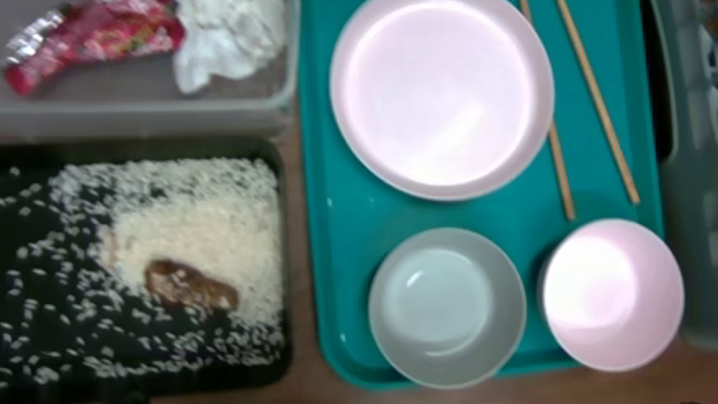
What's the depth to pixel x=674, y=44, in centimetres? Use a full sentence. Pixel x=674, y=44 has a depth from the camera of 42.5 cm.
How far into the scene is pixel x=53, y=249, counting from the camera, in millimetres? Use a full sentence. In this image, the depth of pixel x=53, y=249 is roughly 428 mm.
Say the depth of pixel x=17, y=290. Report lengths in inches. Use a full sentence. From the viewpoint of this photo, pixel x=17, y=290 is 16.7 in away.
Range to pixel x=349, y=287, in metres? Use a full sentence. The range from the camera to pixel x=349, y=287 is 0.435 m.
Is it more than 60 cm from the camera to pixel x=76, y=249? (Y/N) N
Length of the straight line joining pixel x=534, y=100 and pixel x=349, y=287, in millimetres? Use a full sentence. The distance from pixel x=534, y=100 to pixel x=349, y=287 is 223 mm.
